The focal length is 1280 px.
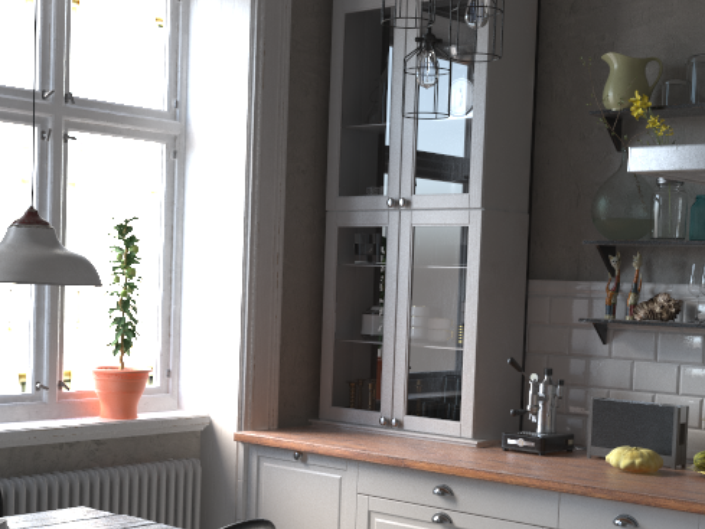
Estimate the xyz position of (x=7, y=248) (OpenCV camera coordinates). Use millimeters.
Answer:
(-874, -41, 3203)

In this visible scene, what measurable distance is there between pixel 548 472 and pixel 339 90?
1.97m

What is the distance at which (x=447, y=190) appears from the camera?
5.15 meters

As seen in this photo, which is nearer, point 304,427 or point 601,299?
point 601,299

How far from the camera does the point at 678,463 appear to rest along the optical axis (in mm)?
4604

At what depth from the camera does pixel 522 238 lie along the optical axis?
207 inches

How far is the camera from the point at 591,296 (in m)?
5.12

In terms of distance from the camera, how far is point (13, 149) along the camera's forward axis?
29.7 ft

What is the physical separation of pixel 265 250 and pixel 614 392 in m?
1.52

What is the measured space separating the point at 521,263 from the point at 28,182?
4968mm

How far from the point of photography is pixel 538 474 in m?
4.32

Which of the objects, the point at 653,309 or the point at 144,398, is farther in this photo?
the point at 144,398

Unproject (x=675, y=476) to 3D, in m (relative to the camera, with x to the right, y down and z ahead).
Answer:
(1.11, 0.73, 4.42)

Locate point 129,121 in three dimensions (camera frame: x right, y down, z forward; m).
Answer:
(-0.92, -0.58, 5.24)

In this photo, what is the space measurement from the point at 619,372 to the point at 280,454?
1.36 meters

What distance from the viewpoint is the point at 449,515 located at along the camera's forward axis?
453cm

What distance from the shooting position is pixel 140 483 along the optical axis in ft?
16.4

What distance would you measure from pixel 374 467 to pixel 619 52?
6.20 feet

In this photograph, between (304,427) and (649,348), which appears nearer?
(649,348)

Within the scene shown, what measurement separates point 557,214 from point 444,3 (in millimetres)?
957

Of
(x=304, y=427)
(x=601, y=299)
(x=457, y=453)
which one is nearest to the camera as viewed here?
(x=457, y=453)

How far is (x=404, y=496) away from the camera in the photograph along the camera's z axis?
15.3 ft

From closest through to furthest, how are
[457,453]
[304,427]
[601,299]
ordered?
1. [457,453]
2. [601,299]
3. [304,427]
